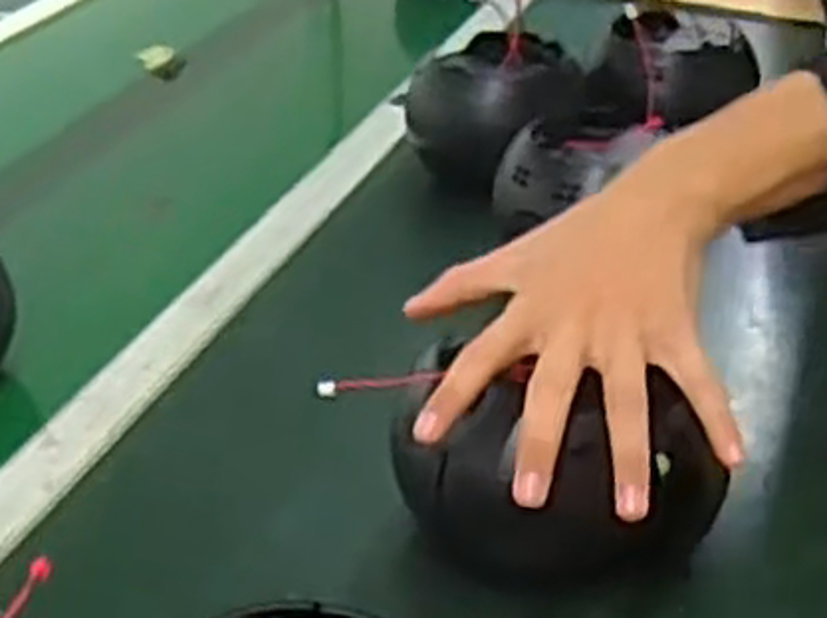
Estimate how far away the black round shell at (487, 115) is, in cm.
98.0
